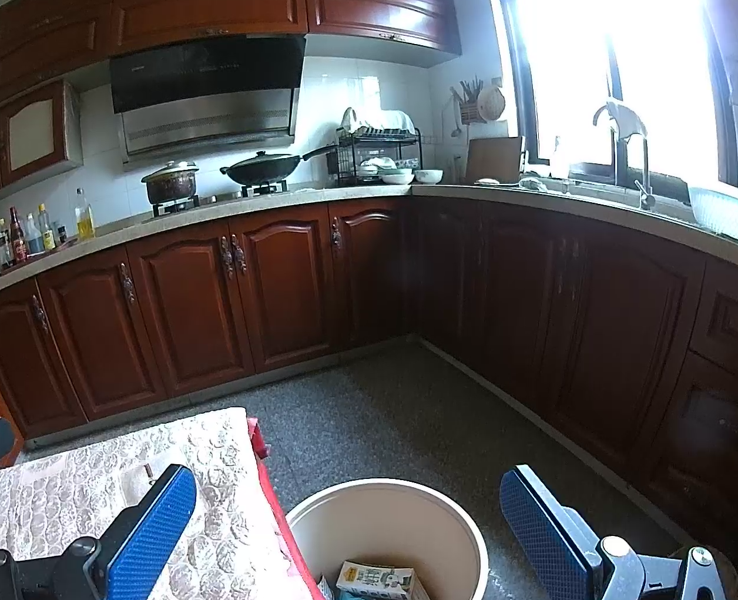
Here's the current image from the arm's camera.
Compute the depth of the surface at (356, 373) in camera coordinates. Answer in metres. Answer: Its depth is about 1.630 m.
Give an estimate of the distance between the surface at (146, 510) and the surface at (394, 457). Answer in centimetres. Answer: That's roughly 114.6 cm.
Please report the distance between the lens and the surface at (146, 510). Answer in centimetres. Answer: Close to 6.8 cm.
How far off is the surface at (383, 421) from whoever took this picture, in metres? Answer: Maybe 1.295 m.
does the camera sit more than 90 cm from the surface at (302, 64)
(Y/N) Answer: Y
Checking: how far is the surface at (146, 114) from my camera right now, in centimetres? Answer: Roughly 134.3 cm from the viewpoint.
